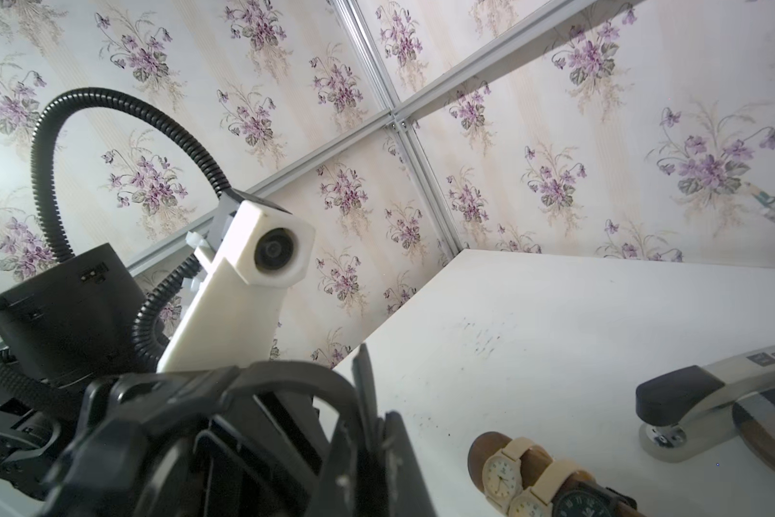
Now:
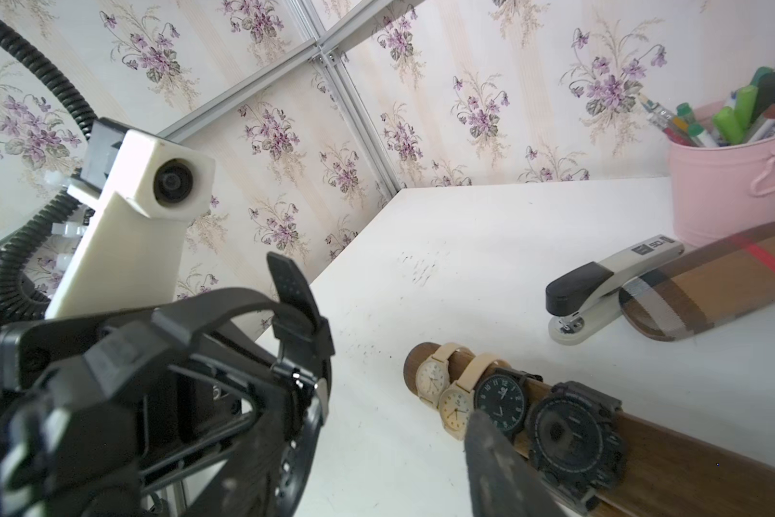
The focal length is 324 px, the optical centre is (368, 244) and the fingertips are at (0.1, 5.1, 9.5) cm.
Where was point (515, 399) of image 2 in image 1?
out of view
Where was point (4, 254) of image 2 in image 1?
[147, 301]
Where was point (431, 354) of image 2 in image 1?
[500, 448]
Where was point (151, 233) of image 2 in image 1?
[250, 298]
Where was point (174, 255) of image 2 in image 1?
[270, 318]
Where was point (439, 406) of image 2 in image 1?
[509, 513]
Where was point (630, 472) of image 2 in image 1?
out of view
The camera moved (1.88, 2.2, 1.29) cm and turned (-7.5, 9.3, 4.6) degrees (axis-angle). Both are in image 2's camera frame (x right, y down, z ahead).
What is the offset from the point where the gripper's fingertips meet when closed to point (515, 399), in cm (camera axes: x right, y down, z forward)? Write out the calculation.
Match in image 1: out of view, so can't triangulate
Estimated depth ≈ 24.0 cm
Right of the camera ≈ 10.9 cm
Down from the camera ≈ 10.7 cm
Offset = (right, down, depth) − fingertips = (10.9, 10.7, 24.0) − (0.1, 5.1, 9.5) = (10.8, 5.6, 14.5) cm
If I closed now, would that point be between the fingertips? no
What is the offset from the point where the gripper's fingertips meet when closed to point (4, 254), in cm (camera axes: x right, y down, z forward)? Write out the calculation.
Match in image 1: (147, 301)
Lens distortion: small
Corrected for the turn = (147, 301) rotated by (7.5, -9.3, -4.6) degrees = (70, 285)
Shift in x = 70 − 4 = 66 px
Pixels from centre = 70 − 368 = -298 px
Depth = (focal length × move right − pixels from centre × move ahead) / shift = (324 × 1.88 − (-298) × 1.29) / 66 = (609.12 − (-384.42)) / 66 = 993.54 / 66 = 15.1 cm
Right of the camera = (x − centre x) × depth / focal length = (4 − 368) × 15.1 / 324 = -17.0 cm
Down from the camera = (y − centre y) × depth / focal length = (254 − 244) × 15.1 / 324 = 0.5 cm
Offset = (right, down, depth) − fingertips = (-17.0, 0.5, 15.1) − (0.1, 5.1, 9.5) = (-17.1, -4.6, 5.6) cm
If I closed now, would that point be between the fingertips? no
